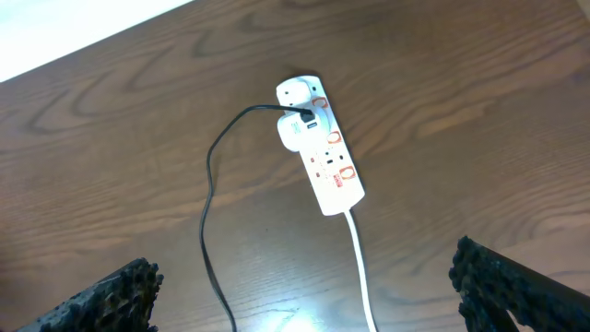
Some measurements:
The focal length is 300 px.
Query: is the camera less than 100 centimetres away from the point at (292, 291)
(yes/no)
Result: Yes.
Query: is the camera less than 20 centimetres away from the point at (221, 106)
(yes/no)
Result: No.
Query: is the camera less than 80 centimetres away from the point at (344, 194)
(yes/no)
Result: Yes.
